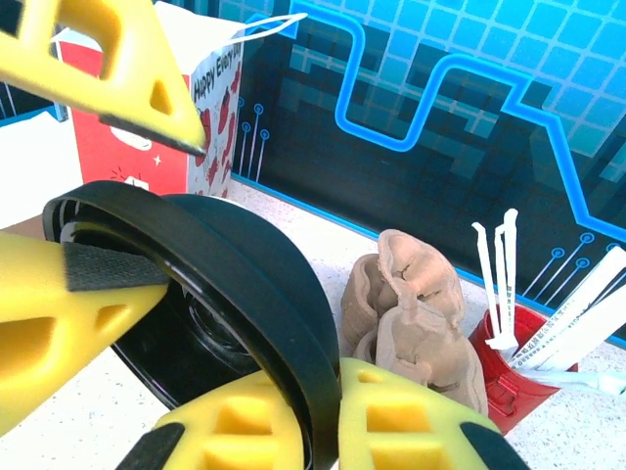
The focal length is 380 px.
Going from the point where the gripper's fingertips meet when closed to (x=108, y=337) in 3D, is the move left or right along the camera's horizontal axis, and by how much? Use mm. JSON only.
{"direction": "left", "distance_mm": 41}

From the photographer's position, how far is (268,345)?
0.064m

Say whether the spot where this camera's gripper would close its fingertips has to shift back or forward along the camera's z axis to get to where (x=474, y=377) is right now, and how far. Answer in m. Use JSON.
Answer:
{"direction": "forward", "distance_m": 0.238}

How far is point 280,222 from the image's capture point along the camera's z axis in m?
0.620

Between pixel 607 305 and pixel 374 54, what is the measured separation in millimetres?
412

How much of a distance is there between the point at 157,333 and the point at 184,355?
12mm

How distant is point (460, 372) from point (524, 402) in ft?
0.250

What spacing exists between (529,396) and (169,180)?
39.9cm

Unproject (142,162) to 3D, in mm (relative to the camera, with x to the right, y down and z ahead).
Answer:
(-167, -75, 371)

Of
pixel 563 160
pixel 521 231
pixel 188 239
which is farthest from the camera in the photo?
pixel 521 231

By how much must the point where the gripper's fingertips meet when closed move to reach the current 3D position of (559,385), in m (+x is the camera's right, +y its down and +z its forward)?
(0.205, 0.088, 0.225)

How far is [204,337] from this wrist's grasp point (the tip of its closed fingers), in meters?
0.054

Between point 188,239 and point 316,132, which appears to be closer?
point 188,239

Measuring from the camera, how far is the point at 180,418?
6.4 centimetres

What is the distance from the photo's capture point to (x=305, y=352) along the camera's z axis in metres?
0.064

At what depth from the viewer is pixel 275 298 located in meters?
0.062

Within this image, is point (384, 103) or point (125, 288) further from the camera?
point (384, 103)

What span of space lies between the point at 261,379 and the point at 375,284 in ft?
1.158

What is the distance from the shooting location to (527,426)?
433 millimetres

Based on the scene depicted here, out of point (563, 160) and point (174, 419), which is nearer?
point (174, 419)

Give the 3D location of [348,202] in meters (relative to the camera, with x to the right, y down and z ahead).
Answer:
(0.059, -0.064, 0.665)

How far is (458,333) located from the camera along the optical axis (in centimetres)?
35.7

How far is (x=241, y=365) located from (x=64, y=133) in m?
0.594

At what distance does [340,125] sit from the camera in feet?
1.970

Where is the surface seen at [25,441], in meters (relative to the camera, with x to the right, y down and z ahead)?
(-0.241, 0.169, 0.317)

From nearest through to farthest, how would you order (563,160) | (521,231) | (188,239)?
(188,239)
(563,160)
(521,231)

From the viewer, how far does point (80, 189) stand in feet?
0.243
